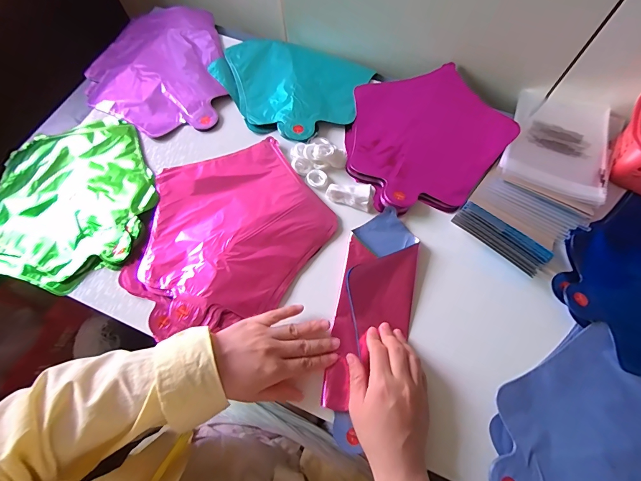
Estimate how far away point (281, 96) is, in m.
0.516
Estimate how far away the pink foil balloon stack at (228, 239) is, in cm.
42.3
